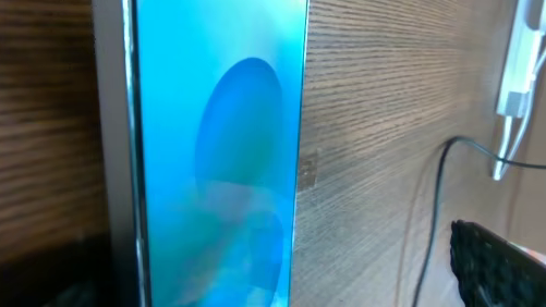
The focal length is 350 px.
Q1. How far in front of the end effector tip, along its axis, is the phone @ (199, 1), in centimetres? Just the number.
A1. 0.7

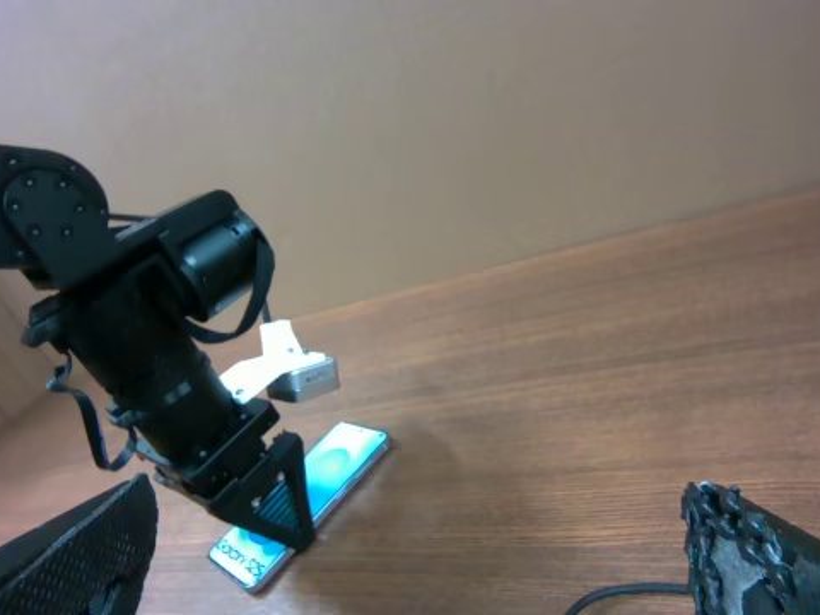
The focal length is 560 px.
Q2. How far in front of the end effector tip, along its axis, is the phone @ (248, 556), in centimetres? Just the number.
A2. 19.7

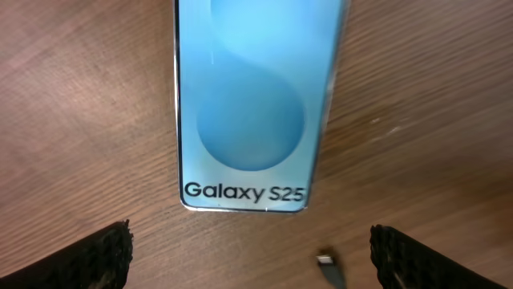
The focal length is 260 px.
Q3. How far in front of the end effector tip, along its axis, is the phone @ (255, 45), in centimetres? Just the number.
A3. 4.6

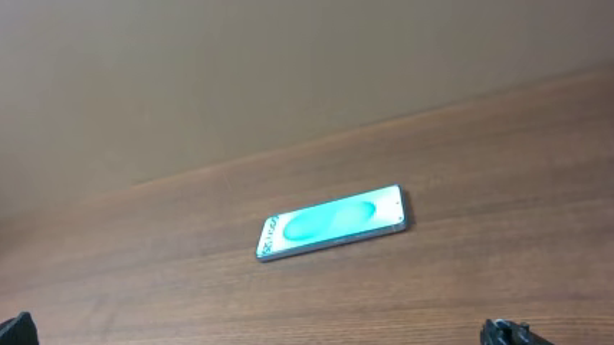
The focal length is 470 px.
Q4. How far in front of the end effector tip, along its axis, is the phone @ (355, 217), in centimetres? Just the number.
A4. 31.0

